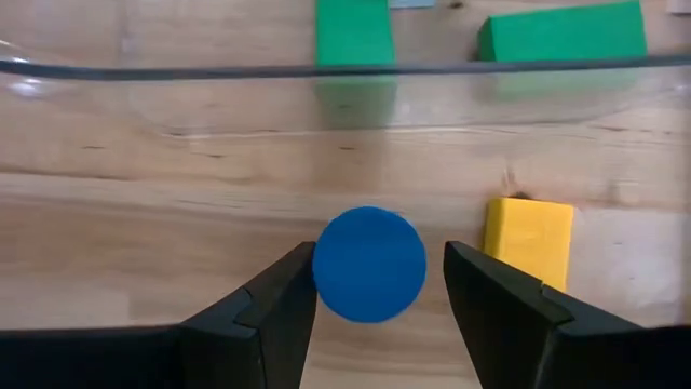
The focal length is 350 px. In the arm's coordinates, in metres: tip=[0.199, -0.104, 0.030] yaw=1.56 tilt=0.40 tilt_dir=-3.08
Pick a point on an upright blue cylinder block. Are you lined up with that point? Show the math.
Upright blue cylinder block: at (369, 265)
Going straight down, the gripper lands at: (386, 255)
Offset right in the image: about -0.005 m
Offset up in the image: about 0.000 m
Image right, in the arm's axes = (cos(yaw), sin(yaw)) = (cos(1.56), sin(1.56)) = (0.011, 1.000)
Image up, in the arm's axes = (-sin(yaw), cos(yaw)) = (-1.000, 0.011)
Move = offset right * image right + offset up * image up = -0.005 * (0.011, 1.000) + 0.000 * (-1.000, 0.011) = (0.000, -0.005) m
Goal = tip + move = (0.199, -0.104) + (0.000, -0.005) = (0.199, -0.109) m
Distance to move = sqrt(0.000^2 + (-0.005)^2) = 0.005 m
Lined up (within 0.02 m)? 0.005 < 0.02, so yes
